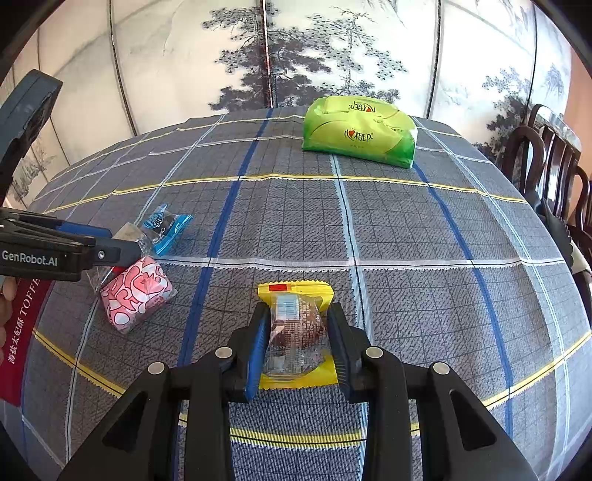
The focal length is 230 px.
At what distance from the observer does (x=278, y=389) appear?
0.10 meters

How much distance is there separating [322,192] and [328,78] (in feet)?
1.61

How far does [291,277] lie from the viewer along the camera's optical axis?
14.8 cm

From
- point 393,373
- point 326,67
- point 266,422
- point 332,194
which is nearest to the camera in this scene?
point 393,373

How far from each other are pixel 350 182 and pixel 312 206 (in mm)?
56

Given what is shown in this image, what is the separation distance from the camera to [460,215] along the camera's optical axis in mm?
185

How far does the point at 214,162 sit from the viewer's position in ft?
0.85

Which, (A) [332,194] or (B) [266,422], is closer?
(B) [266,422]

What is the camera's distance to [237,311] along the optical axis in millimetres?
133

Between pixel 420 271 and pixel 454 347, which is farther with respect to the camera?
pixel 420 271

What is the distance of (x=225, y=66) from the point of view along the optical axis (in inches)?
17.07

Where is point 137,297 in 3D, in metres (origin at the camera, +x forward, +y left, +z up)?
(0.115, 0.099, -0.029)

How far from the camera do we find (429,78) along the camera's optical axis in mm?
450

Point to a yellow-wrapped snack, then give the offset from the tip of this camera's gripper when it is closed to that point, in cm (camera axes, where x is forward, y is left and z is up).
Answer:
[296, 329], offset (-3.0, 0.1, 0.1)

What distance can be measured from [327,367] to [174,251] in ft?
0.47

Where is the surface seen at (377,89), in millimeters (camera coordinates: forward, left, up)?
(498, -228, 459)

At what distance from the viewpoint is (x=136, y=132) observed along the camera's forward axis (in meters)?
0.57

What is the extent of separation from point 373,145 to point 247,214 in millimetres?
157
